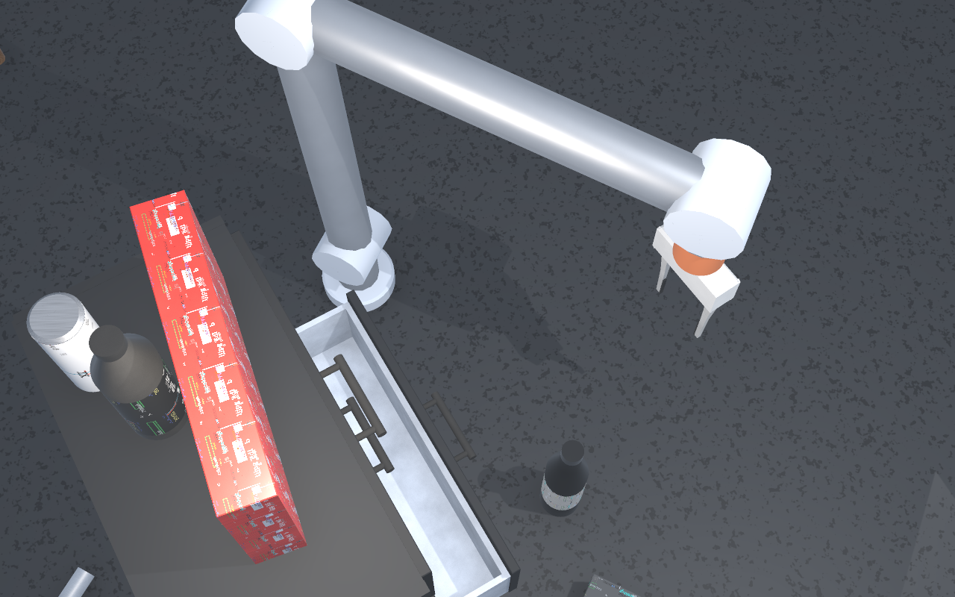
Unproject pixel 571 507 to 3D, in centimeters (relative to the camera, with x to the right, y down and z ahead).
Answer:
(13.6, 30.3, 162.3)

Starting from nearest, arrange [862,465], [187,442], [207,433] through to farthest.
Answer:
[207,433], [187,442], [862,465]

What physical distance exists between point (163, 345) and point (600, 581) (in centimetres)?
72.3

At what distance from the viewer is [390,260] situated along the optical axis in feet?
5.915

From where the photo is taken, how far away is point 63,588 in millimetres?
1612

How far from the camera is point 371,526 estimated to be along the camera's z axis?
3.567ft

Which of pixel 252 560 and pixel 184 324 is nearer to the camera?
pixel 184 324

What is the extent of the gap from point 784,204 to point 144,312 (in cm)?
113.5

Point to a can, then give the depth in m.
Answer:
[65, 335], 1.025 m

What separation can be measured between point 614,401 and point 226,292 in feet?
2.525

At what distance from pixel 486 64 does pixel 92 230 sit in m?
0.939

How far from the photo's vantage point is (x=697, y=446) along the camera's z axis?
5.605 ft

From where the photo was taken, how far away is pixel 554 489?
5.062 ft

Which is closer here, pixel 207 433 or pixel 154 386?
pixel 207 433

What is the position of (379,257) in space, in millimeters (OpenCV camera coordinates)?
(-158, -65, 1802)

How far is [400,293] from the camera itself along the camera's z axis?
1.814 m

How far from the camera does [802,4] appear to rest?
2.069m

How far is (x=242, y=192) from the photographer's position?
1.891 meters
